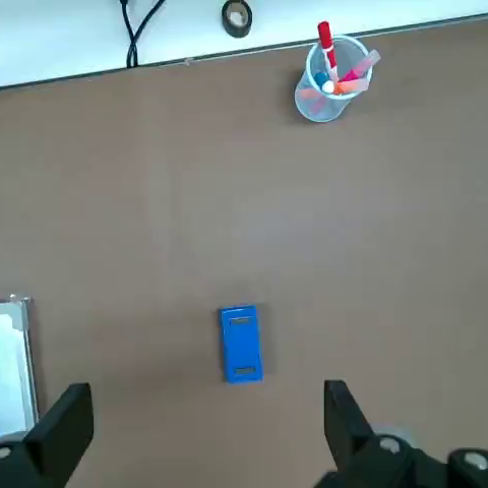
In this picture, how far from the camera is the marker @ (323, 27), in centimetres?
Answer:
50.3 cm
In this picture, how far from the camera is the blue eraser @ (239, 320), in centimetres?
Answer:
56.8 cm
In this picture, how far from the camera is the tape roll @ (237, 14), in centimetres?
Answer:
62.3 cm
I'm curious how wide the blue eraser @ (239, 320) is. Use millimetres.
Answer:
53 mm
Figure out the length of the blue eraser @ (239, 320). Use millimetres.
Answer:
110 mm
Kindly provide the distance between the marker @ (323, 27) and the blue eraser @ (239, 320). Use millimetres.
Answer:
409 mm
